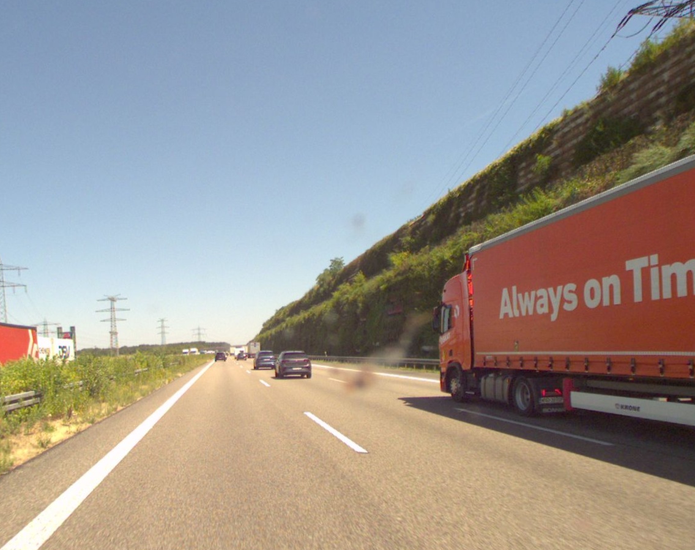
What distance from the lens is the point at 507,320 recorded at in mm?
14567

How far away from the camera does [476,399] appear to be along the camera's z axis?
1622cm

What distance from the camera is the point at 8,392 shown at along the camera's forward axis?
11.3 meters

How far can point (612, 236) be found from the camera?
11077mm

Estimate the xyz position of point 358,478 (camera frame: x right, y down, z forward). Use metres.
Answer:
(0.09, 2.38, 6.97)

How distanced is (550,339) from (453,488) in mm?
6784

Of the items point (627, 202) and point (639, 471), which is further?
point (627, 202)

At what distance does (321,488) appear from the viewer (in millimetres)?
6481

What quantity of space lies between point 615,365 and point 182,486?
25.3ft

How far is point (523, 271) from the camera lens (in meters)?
13.8

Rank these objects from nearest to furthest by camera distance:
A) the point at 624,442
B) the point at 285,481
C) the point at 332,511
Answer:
the point at 332,511 < the point at 285,481 < the point at 624,442

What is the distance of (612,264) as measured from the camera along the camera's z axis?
11.1 meters

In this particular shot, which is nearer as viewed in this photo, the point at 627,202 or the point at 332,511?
the point at 332,511

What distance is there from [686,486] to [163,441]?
7.09 meters

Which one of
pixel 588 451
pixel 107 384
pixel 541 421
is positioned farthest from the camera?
pixel 107 384

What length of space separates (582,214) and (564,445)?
425cm

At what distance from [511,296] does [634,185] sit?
4.23 meters

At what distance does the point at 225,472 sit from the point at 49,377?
895 centimetres

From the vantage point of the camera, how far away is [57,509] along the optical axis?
5100 mm

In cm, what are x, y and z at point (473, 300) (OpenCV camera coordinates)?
(304, 73, 1654)

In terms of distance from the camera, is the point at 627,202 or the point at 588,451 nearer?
the point at 588,451

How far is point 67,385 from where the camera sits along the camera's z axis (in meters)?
15.3

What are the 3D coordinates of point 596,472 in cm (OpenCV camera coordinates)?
(283, 235, 766)
